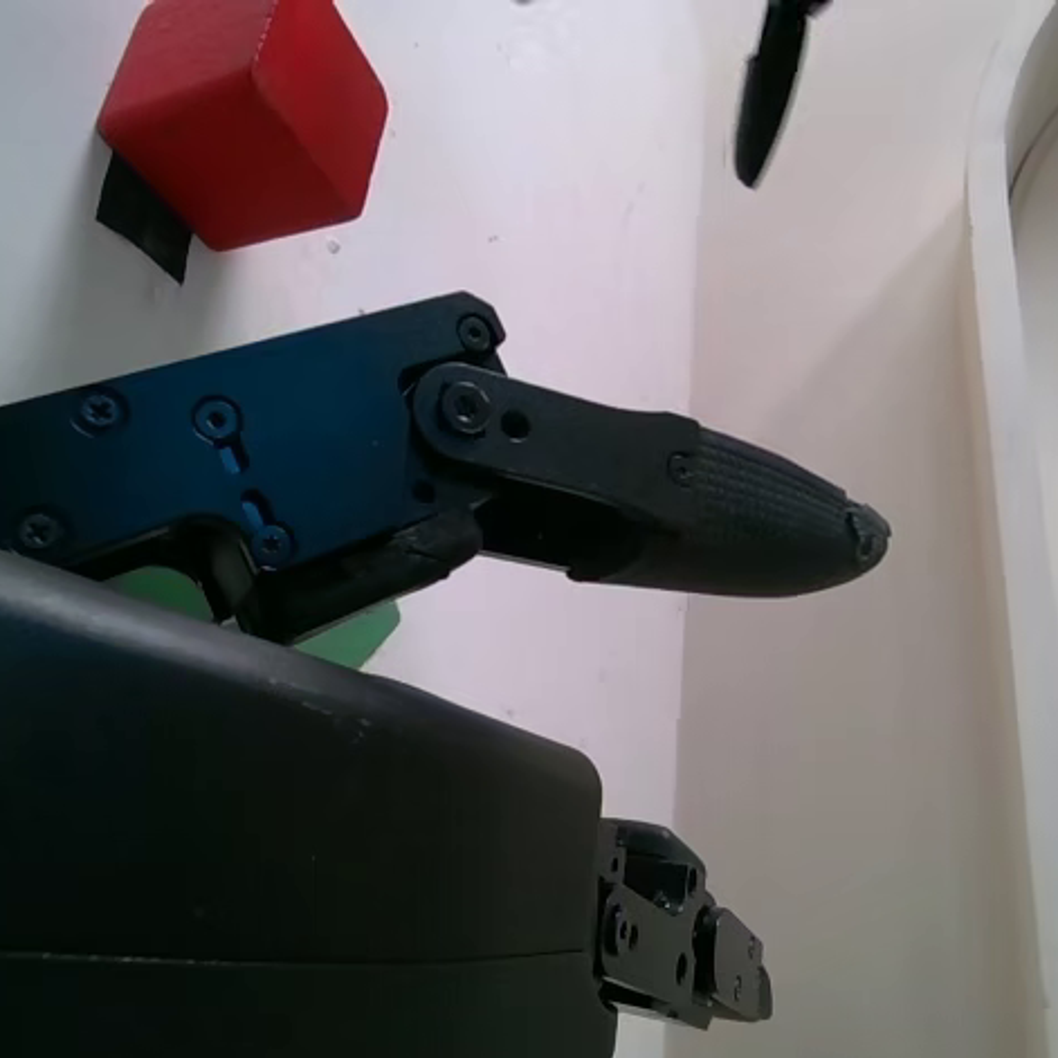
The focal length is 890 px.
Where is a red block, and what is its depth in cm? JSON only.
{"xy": [248, 106], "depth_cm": 20.0}
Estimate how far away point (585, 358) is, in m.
0.544
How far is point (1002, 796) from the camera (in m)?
0.688
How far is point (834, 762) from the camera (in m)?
0.731
